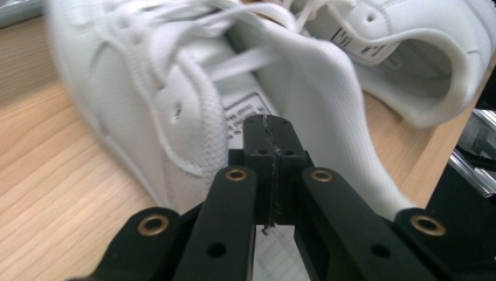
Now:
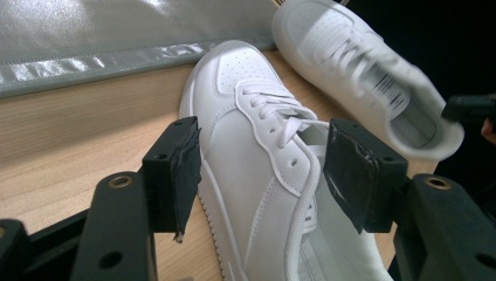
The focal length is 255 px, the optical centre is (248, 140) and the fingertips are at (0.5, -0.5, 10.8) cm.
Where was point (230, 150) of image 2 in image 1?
[120, 111]
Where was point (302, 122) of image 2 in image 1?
[205, 22]
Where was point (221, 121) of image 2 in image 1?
[95, 71]
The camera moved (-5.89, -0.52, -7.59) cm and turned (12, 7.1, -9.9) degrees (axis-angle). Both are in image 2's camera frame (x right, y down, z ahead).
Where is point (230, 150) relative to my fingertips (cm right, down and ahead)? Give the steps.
In image 1: (120, 111)
Lens distortion: small
Without the rotation = (120, 111) rotated by (-12, -7.1, 9.9) degrees = (82, 138)
Parallax in x = 82 - 230 = -148 px
Pixels from centre = 82 - 248 = -166 px
Depth = (focal length × move right - pixels from centre × move ahead) / parallax = (255 × (-5.89) - (-166) × (-7.59)) / (-148) = (-1501.95 - 1259.94) / (-148) = -2761.89 / (-148) = 18.7 cm
Right of the camera = (x - centre x) × depth / focal length = (230 - 248) × 18.7 / 255 = -1.3 cm
Down from the camera = (y - centre y) × depth / focal length = (150 - 140) × 18.7 / 255 = 0.7 cm
From the fingertips = (right, down, depth) - fingertips = (-1.3, 0.7, 18.7) - (0.5, -0.5, 10.8) = (-1.8, 1.2, 7.9) cm
If I closed now, would that point be between the fingertips? no
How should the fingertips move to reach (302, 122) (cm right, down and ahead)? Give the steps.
In image 1: (205, 22)
Lens distortion: small
Without the rotation = (205, 22) rotated by (-12, -7.1, 9.9) degrees = (192, 72)
Parallax in x = 192 - 302 = -110 px
Pixels from centre = 192 - 248 = -56 px
Depth = (focal length × move right - pixels from centre × move ahead) / parallax = (255 × (-5.89) - (-56) × (-7.59)) / (-110) = (-1501.95 - 425.04) / (-110) = -1926.99 / (-110) = 17.5 cm
Right of the camera = (x - centre x) × depth / focal length = (302 - 248) × 17.5 / 255 = 3.7 cm
Down from the camera = (y - centre y) × depth / focal length = (122 - 140) × 17.5 / 255 = -1.2 cm
From the fingertips = (right, down, depth) - fingertips = (3.7, -1.2, 17.5) - (0.5, -0.5, 10.8) = (3.2, -0.7, 6.7) cm
If I closed now, would that point be between the fingertips? no
